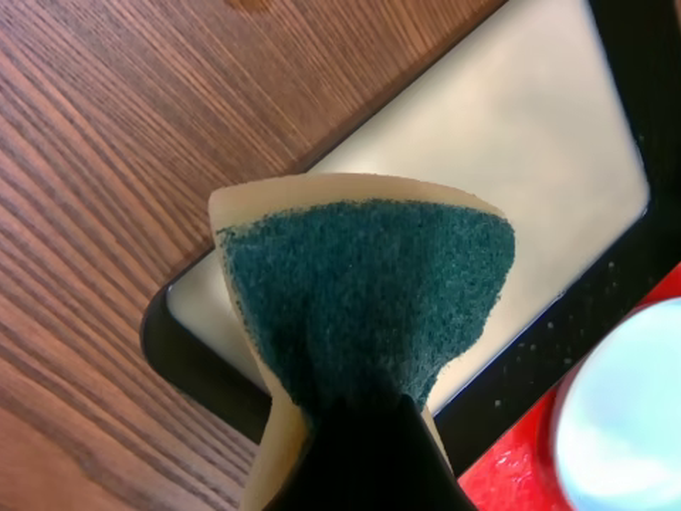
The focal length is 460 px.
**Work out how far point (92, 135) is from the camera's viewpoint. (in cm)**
17.9 cm

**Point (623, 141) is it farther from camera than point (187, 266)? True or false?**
True

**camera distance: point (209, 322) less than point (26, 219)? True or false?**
False

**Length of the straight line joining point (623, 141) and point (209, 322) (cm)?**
25.1 cm

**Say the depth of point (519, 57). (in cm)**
22.2 cm

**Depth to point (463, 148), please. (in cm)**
22.8 cm

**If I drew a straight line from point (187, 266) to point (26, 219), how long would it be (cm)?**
6.0 cm

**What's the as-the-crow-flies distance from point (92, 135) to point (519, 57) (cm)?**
19.4 cm

